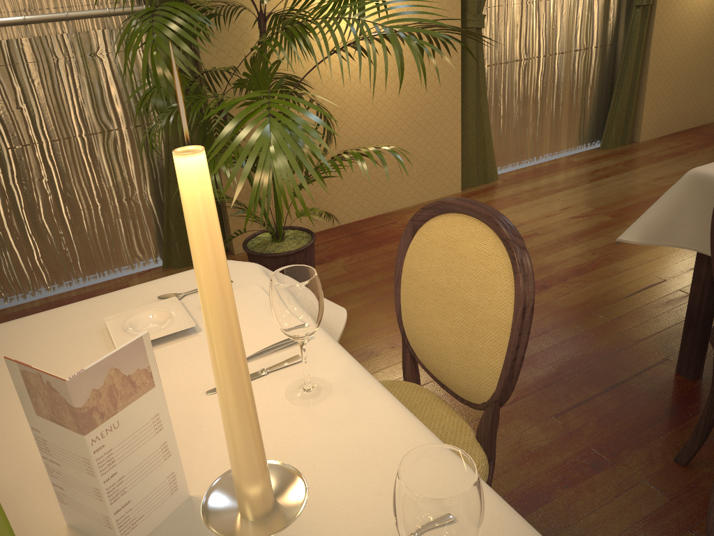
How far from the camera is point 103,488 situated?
75cm

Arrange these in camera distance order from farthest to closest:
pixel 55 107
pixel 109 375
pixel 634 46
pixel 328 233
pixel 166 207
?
pixel 634 46 → pixel 328 233 → pixel 166 207 → pixel 55 107 → pixel 109 375

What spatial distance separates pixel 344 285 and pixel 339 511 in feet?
7.53

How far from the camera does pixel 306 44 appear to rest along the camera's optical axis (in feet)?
9.72

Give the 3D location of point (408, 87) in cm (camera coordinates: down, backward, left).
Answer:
(-110, -377, -32)

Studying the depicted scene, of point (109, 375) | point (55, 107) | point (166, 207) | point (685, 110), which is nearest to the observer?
point (109, 375)

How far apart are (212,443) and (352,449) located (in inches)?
8.8

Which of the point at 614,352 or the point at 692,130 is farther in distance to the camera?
the point at 692,130

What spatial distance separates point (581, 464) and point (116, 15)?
2.84m

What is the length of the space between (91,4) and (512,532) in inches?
122

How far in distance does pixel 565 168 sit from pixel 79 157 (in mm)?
3280

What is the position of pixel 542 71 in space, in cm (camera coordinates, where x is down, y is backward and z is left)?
(-143, -450, -135)

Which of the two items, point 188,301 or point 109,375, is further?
point 188,301

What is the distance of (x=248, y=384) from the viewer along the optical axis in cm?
36

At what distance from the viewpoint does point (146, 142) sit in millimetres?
3287

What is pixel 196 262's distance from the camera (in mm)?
326

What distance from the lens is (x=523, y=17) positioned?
426 cm

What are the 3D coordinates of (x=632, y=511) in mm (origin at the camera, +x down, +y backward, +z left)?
(679, -1723, -766)

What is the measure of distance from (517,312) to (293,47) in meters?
1.57

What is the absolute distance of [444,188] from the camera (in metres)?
4.18

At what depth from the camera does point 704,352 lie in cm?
220

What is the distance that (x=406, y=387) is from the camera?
153cm

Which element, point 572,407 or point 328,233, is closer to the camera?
point 572,407
